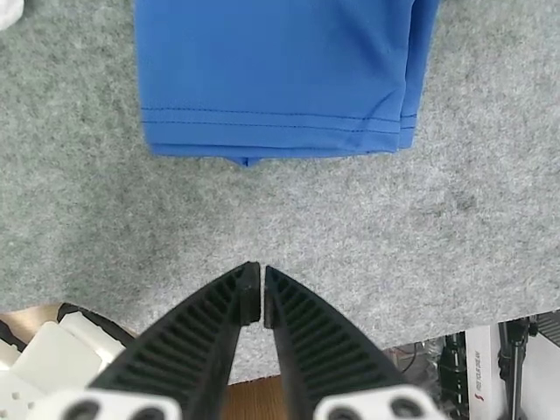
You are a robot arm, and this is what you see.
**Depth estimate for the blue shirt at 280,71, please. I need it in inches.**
Roughly 7.9 inches.

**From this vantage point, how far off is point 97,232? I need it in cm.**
Roughly 23.9 centimetres.

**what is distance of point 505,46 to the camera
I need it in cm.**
Roughly 23.6 centimetres.

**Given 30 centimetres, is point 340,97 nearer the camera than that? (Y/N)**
Y.

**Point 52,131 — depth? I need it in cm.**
Roughly 21.8 centimetres.

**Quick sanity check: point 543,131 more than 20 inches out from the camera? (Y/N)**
N.

